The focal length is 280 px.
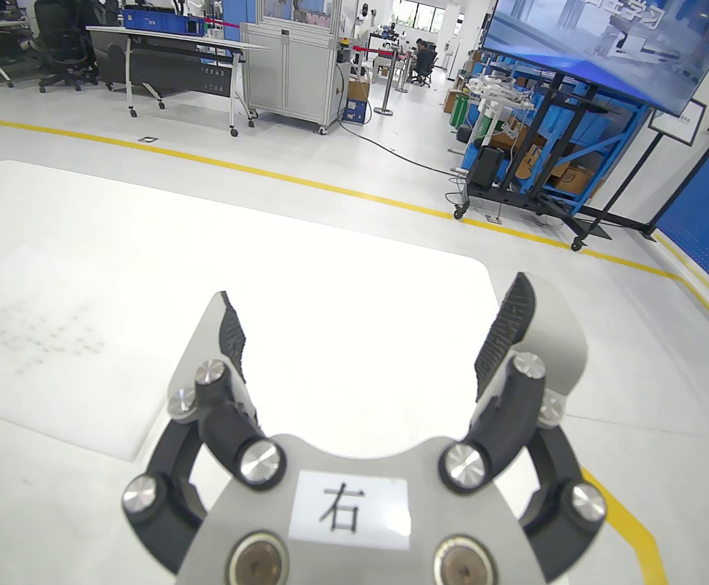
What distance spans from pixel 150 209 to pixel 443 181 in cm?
254.2

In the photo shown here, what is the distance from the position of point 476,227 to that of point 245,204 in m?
1.62

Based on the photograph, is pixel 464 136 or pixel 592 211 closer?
pixel 592 211

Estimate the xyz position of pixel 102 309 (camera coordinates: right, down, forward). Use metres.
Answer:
(-0.298, 0.020, 0.315)

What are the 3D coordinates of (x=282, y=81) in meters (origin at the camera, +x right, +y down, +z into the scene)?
(-0.725, -2.178, 2.647)

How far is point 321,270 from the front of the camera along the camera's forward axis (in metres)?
0.42

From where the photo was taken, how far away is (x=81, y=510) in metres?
0.20

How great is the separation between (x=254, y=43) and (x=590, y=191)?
3.45 meters

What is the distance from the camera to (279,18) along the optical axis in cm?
234.7

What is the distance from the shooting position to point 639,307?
1648mm

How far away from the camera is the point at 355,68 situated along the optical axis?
3267mm

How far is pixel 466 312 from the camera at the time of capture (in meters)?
0.41

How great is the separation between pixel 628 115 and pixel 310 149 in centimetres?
269.7

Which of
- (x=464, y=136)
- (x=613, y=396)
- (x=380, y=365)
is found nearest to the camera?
(x=380, y=365)

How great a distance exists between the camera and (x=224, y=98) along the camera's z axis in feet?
10.34

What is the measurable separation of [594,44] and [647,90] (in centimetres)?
51.2

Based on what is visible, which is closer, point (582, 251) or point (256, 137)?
point (582, 251)

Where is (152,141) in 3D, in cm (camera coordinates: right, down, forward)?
(-166.1, -124.8, 211.6)

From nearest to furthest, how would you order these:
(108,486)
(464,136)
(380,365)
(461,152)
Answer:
1. (108,486)
2. (380,365)
3. (461,152)
4. (464,136)

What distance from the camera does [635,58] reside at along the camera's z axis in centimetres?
142.1

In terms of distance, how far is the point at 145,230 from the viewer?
0.41 m

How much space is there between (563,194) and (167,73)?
3.88m

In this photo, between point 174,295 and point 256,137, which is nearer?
point 174,295
